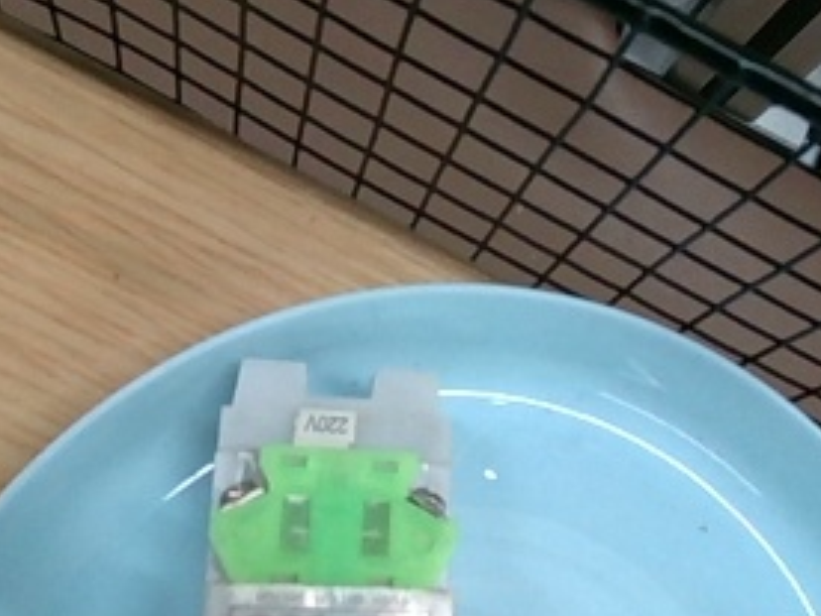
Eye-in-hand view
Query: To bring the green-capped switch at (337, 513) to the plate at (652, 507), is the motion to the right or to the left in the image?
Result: Right
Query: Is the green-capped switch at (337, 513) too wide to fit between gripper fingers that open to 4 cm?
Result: No
